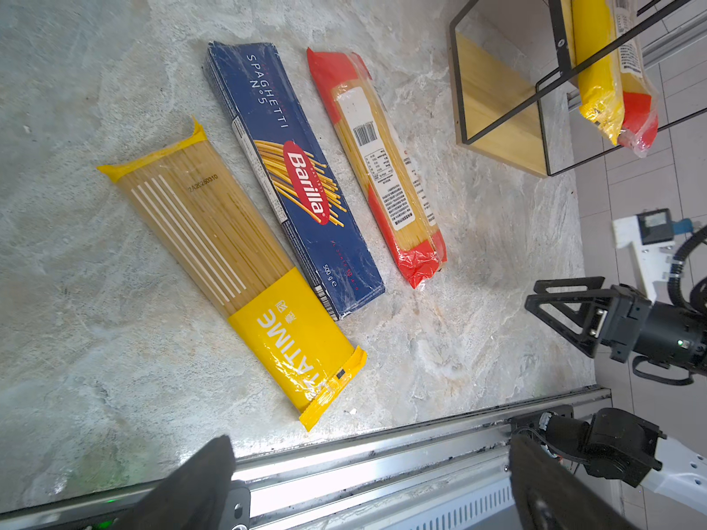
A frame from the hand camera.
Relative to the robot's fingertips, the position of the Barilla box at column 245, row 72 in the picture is higher.
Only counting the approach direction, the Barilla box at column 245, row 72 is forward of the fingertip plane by 10.6 in.
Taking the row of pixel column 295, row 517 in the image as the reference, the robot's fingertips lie above it.
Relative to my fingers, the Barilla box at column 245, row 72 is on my left.
